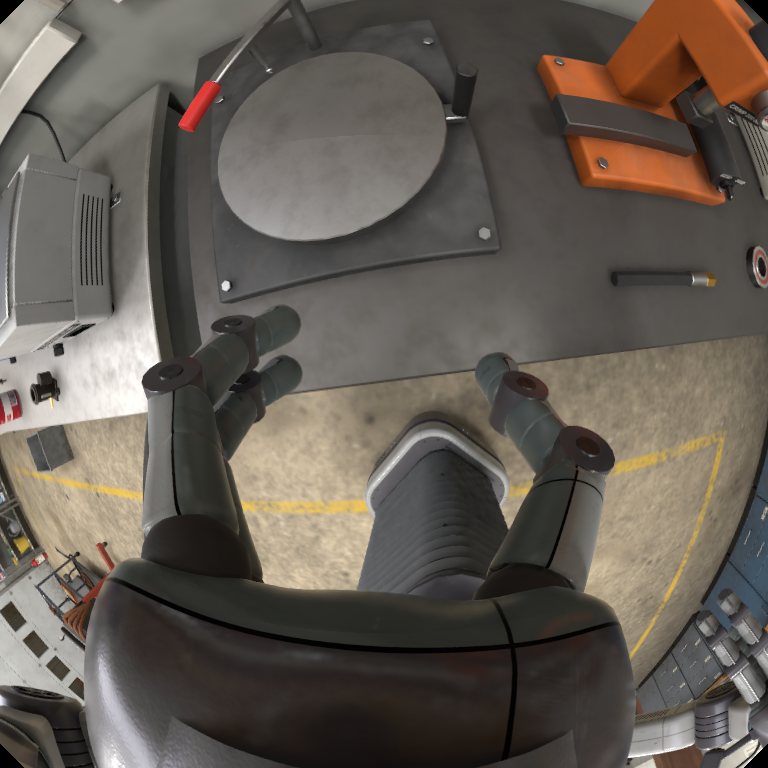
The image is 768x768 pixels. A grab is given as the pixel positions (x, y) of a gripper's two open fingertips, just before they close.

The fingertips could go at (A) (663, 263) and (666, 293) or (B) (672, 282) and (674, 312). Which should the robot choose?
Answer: A

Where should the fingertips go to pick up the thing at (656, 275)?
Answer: [[664, 264], [668, 293]]

